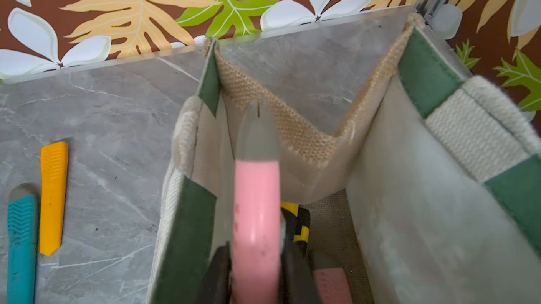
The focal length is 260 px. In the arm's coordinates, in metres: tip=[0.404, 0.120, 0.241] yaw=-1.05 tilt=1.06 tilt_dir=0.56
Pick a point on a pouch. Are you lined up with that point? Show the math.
Pouch: at (535, 210)
Spot straight below the gripper: (250, 261)
Gap right in the image ~ 0.122 m
Gap up in the image ~ 0.019 m
Image right, in the arm's axes = (cos(yaw), sin(yaw)) = (cos(-1.05), sin(-1.05)) = (0.498, -0.867)
Image up, in the arm's axes = (-sin(yaw), cos(yaw)) = (0.867, 0.498)
Move = gap right * image right + gap up * image up = 0.122 * (0.498, -0.867) + 0.019 * (0.867, 0.498) = (0.077, -0.096) m
Target = tip + move = (0.404, 0.120) + (0.077, -0.096) = (0.481, 0.024) m
Length of the move = sqrt(0.077**2 + (-0.096)**2) = 0.123 m
Lined up (within 0.02 m)? 0.123 >= 0.02, so no
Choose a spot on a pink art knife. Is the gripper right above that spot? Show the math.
Pink art knife: at (256, 202)
Spot straight below the gripper: (250, 261)
Gap right in the image ~ 0.004 m
Gap up in the image ~ 0.011 m
Image right, in the arm's axes = (cos(yaw), sin(yaw)) = (cos(-1.05), sin(-1.05)) = (0.498, -0.867)
Image up, in the arm's axes = (-sin(yaw), cos(yaw)) = (0.867, 0.498)
Move = gap right * image right + gap up * image up = 0.004 * (0.498, -0.867) + 0.011 * (0.867, 0.498) = (0.012, 0.002) m
Target = tip + move = (0.404, 0.120) + (0.012, 0.002) = (0.416, 0.122) m
Length of the move = sqrt(0.012**2 + 0.002**2) = 0.012 m
Lined up (within 0.02 m)? 0.012 < 0.02, so yes
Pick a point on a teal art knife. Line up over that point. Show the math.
Teal art knife: at (20, 259)
Spot straight below the gripper: (250, 261)
Gap right in the image ~ -0.280 m
Gap up in the image ~ 0.025 m
Image right, in the arm's axes = (cos(yaw), sin(yaw)) = (cos(-1.05), sin(-1.05)) = (0.498, -0.867)
Image up, in the arm's axes = (-sin(yaw), cos(yaw)) = (0.867, 0.498)
Move = gap right * image right + gap up * image up = -0.280 * (0.498, -0.867) + 0.025 * (0.867, 0.498) = (-0.118, 0.255) m
Target = tip + move = (0.404, 0.120) + (-0.118, 0.255) = (0.286, 0.375) m
Length of the move = sqrt((-0.118)**2 + 0.255**2) = 0.281 m
Lined up before the move (within 0.02 m)? 0.281 >= 0.02, so no
